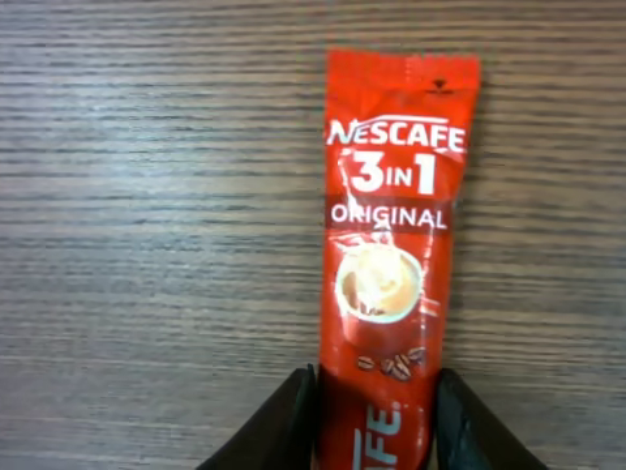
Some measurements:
Query: what's the in-plane offset to the packet at (401, 98) from the tool tip's line
Use cm.
Result: Getting the TCP in line with the packet at (401, 98) takes 0.5 centimetres right and 6.0 centimetres up.
Query: Moving forward 4 centimetres along where it's aimed, does the hand stay short of the packet at (401, 98)?
Result: No.
